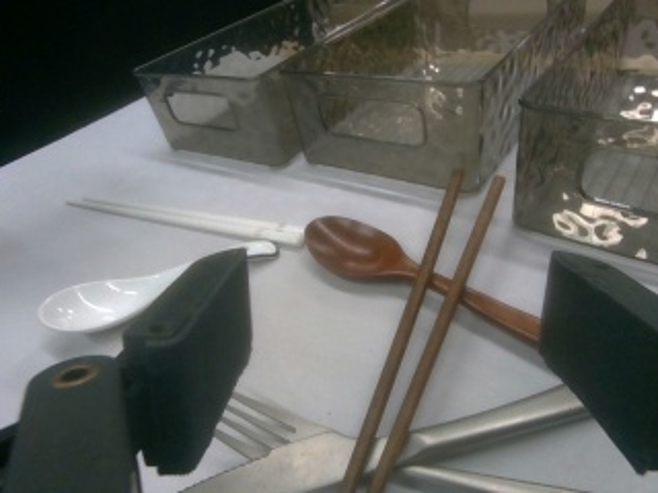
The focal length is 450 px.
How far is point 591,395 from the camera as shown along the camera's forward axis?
3.04 inches

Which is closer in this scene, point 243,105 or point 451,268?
point 451,268

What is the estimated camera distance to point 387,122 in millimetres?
292

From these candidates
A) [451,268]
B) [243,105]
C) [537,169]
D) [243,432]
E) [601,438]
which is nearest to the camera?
[601,438]

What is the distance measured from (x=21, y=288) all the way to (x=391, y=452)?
0.919 feet

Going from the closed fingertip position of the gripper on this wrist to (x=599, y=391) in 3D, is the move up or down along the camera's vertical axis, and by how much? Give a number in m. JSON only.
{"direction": "down", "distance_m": 0.018}

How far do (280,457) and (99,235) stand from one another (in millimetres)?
252

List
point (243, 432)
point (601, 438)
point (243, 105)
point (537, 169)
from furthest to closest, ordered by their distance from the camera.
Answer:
point (243, 105) > point (537, 169) > point (243, 432) > point (601, 438)

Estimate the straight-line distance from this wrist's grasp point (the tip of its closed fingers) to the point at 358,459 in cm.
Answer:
9.1

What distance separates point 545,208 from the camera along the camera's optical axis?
233 mm

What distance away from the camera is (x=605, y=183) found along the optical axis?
0.21 m

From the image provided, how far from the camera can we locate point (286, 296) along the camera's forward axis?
0.26 metres

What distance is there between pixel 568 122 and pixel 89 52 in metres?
0.68

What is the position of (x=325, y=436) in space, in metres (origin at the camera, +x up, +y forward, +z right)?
(-0.075, 0.177, -0.001)

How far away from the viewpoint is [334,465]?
16.8 centimetres

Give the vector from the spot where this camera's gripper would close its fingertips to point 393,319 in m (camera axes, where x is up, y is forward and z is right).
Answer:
(-0.031, 0.115, 0.018)

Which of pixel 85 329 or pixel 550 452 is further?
pixel 85 329

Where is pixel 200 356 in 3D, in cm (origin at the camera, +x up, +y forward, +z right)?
(-1.8, 7.5, -2.1)

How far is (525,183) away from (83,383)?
0.744 feet

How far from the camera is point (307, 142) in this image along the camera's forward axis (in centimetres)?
35.2

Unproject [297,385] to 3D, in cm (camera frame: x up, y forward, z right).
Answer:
(-6.5, 20.9, -1.4)

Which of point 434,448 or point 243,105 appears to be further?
point 243,105

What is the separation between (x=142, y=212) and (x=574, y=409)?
0.32 meters

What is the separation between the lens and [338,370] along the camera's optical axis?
210 mm

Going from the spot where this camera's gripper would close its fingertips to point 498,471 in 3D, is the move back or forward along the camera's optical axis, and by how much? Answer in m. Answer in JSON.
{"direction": "forward", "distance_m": 0.050}

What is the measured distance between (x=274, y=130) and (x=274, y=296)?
0.503ft

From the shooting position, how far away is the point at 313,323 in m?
0.24
